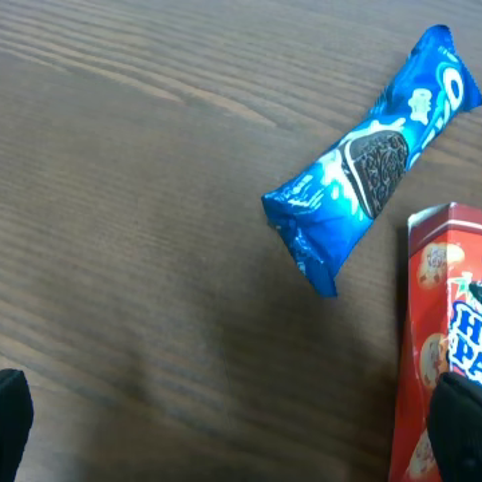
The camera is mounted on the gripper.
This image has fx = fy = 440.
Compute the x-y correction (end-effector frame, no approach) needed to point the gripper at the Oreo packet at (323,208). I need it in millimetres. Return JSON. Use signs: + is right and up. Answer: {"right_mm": 41, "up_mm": 4}
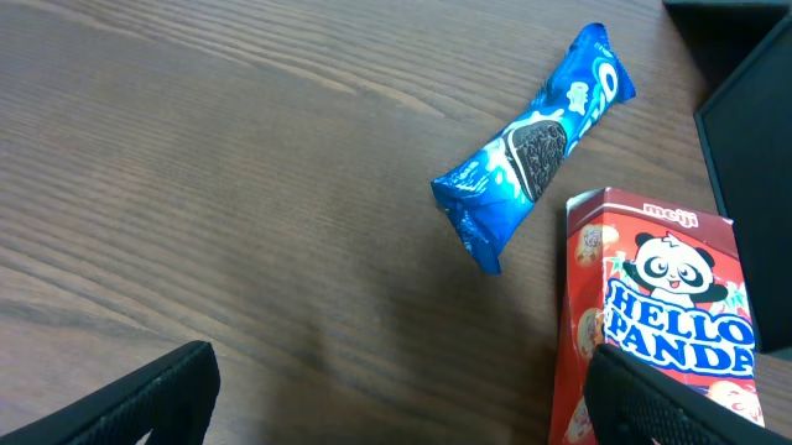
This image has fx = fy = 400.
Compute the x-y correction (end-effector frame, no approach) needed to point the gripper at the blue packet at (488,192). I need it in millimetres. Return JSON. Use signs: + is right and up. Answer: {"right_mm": 41, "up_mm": 4}
